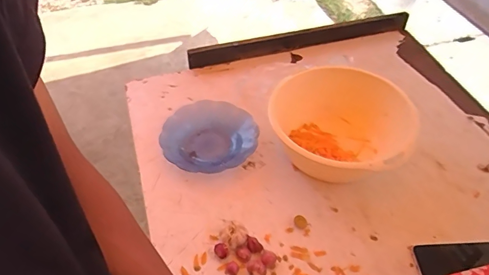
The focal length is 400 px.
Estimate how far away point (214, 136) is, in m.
0.753
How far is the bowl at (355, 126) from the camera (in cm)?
72.5
